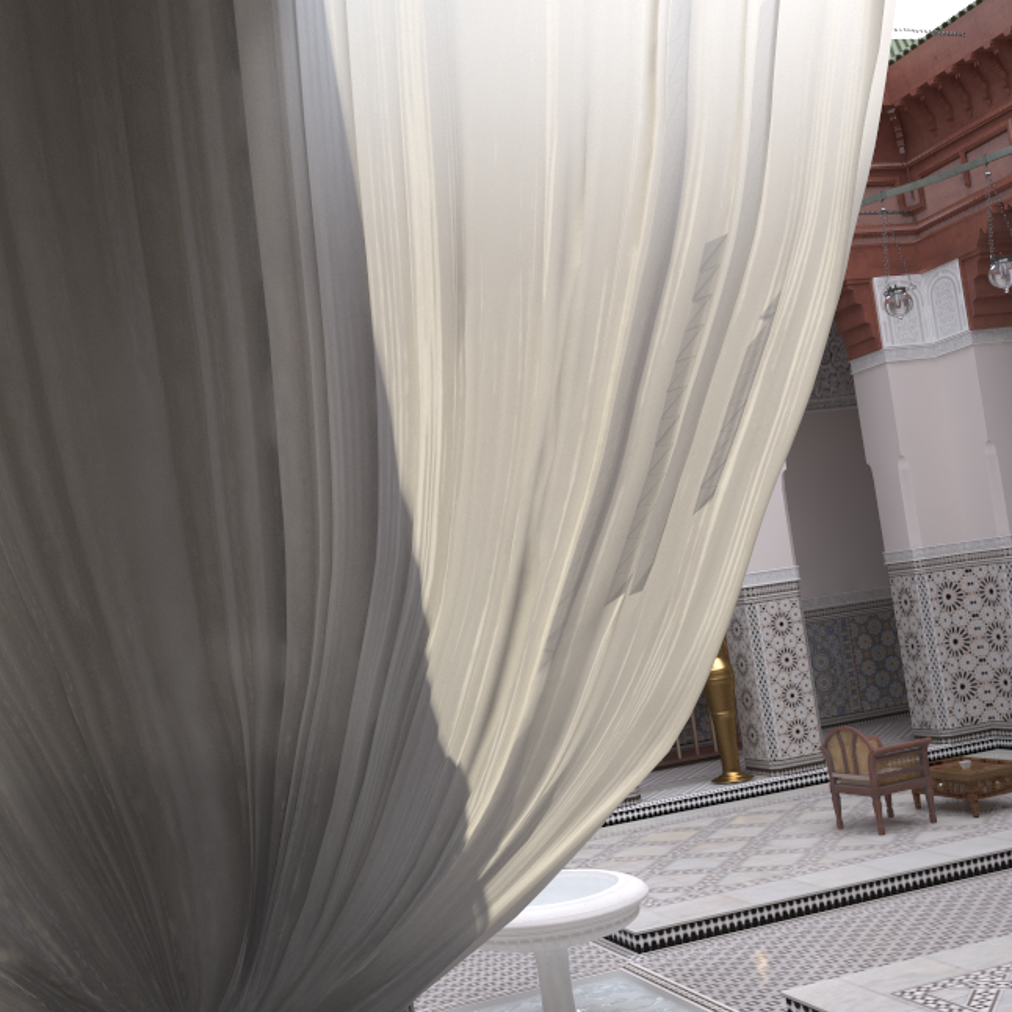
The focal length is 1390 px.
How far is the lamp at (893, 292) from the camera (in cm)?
391.4
